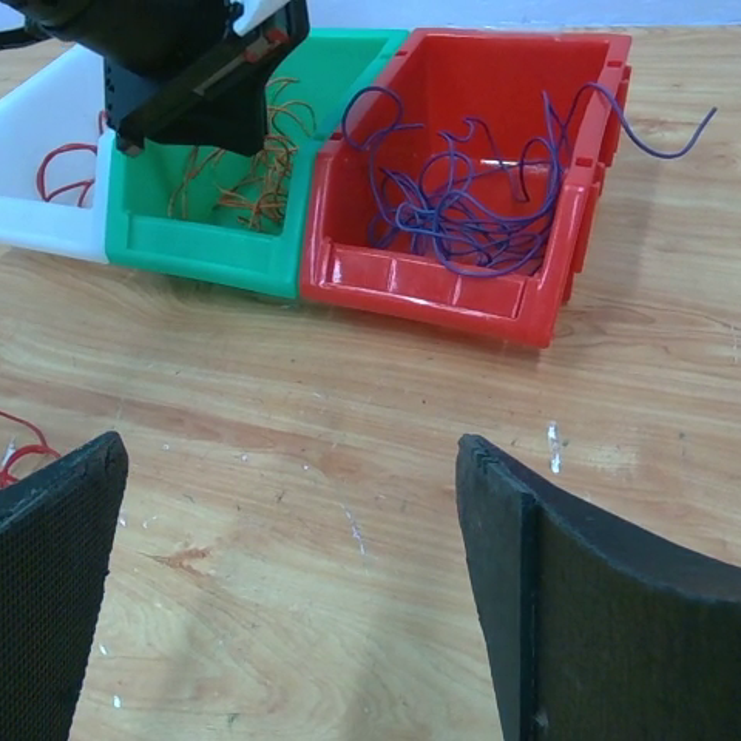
Going by the picture, should the white plastic bin at pixel (x=39, y=119) be shifted left or right to make it more off-centre?
[a] left
[b] right
a

Would nudging the camera leftward bring the green plastic bin at pixel (x=203, y=247) closer to the middle of the view?
[a] no
[b] yes
b

